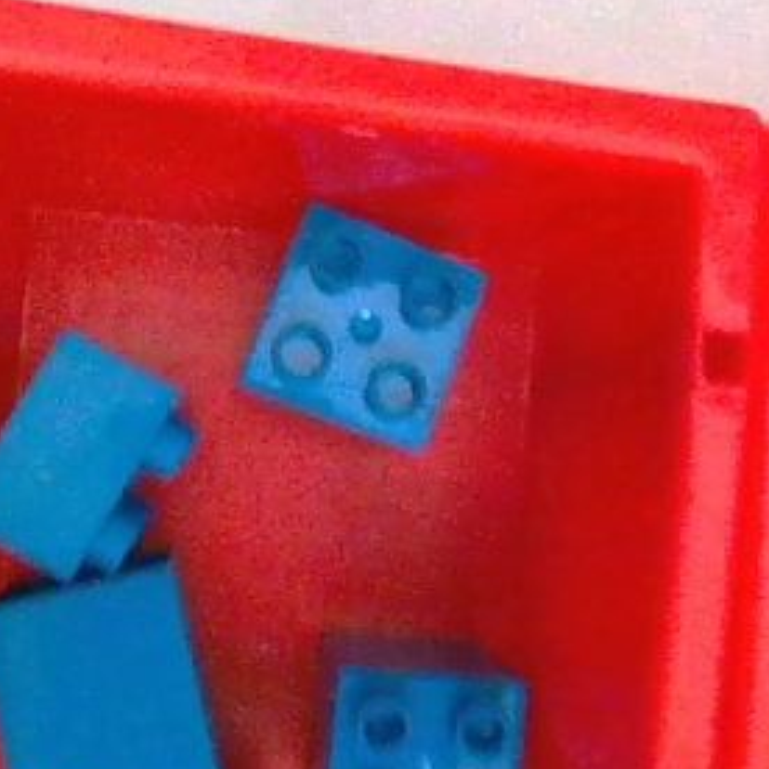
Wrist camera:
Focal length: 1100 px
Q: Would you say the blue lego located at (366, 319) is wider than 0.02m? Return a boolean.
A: true
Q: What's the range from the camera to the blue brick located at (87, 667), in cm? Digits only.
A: 17.3
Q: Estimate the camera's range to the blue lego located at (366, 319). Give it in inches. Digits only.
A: 6.9
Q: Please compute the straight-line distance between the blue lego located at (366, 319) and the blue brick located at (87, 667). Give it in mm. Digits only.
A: 71
